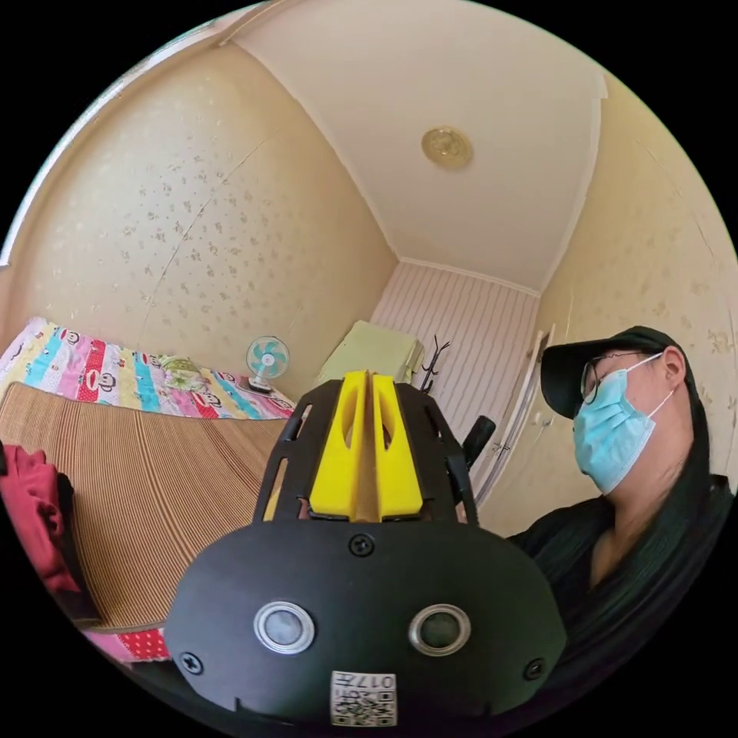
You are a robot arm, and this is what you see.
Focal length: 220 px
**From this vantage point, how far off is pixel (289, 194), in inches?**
56.8 inches

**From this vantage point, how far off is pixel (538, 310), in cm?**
243.4 centimetres

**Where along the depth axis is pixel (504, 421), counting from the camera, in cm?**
230.0 centimetres

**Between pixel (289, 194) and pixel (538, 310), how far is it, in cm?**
331.6 centimetres

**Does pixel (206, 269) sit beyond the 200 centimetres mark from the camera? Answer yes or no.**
No

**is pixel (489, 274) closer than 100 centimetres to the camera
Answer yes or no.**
No

